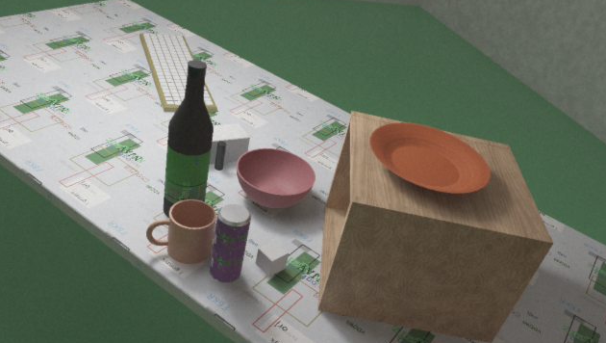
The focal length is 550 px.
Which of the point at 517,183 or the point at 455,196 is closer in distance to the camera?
the point at 455,196

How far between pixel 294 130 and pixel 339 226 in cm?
38.4

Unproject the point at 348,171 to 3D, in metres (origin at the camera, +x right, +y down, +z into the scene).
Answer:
(0.089, -0.001, 1.077)

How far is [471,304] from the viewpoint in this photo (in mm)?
885

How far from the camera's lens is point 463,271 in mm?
846

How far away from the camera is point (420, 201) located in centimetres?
82.4

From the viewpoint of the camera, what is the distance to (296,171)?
117.6 cm

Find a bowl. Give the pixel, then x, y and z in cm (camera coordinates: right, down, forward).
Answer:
[274, 177], at (-6.1, 1.4, 118.4)

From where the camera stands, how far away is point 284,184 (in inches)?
46.41

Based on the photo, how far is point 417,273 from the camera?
2.805ft

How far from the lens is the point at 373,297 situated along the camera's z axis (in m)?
0.890

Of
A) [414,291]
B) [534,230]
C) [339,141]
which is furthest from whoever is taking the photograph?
[339,141]

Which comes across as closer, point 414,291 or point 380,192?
point 380,192

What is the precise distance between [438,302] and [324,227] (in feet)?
0.911

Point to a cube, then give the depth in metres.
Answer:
[271, 258], 0.941 metres

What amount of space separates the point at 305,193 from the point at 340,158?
0.096 m

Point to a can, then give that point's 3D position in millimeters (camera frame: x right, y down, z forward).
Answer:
(230, 243), at (-115, 113, 871)

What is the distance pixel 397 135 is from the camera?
3.125 feet

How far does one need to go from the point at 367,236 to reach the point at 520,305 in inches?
15.96

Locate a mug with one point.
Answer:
(185, 238)

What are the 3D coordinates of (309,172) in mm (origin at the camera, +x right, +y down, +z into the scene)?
(13, 3, 1150)
